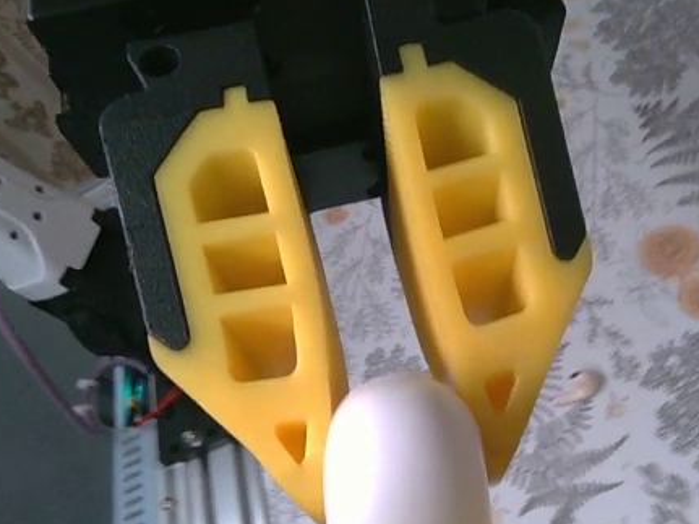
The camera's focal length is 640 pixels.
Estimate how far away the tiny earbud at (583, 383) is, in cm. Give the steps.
Real span ≈ 2.7 cm
Opposite edges: (565, 402), (596, 371)
Span in the image = √((596 − 565)² + (402 − 371)²) = 44 px
Depth = focal length × real span ÷ span in the image = 640 × 2.7 ÷ 44 = 39.3 cm
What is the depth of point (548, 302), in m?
0.094
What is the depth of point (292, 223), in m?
0.093
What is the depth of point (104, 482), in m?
0.511
